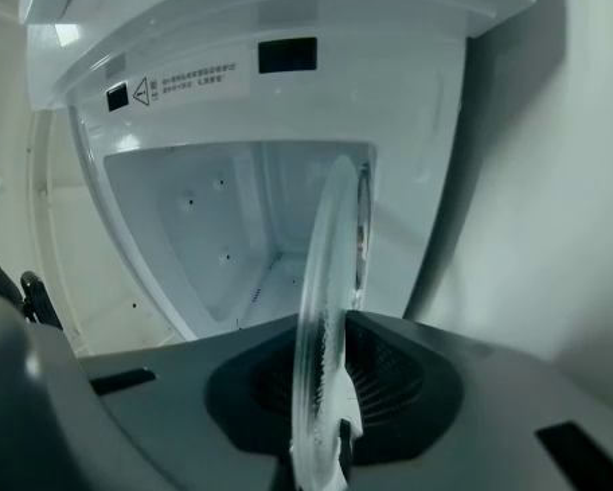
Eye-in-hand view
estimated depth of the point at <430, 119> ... 5 cm
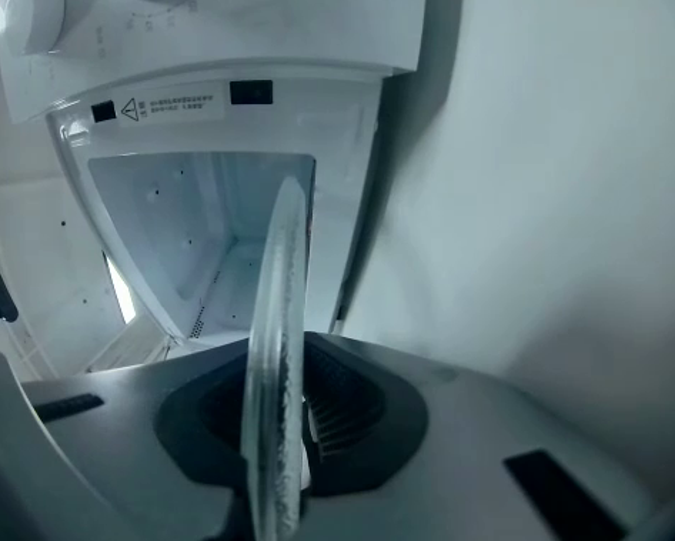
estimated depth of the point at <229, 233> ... 41 cm
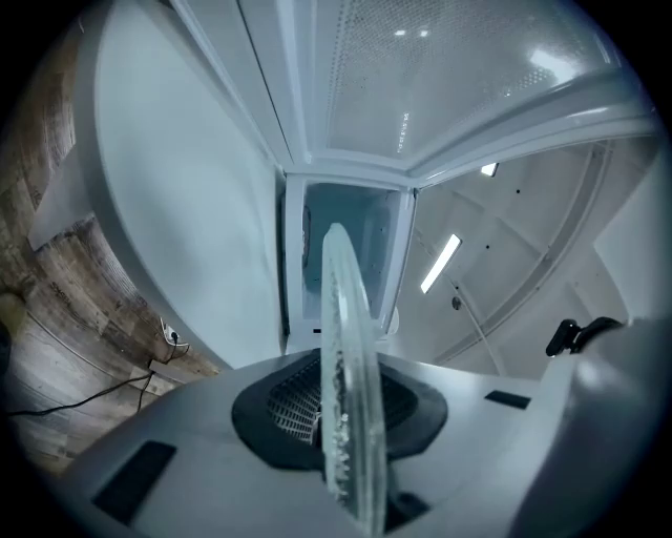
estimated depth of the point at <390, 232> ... 31 cm
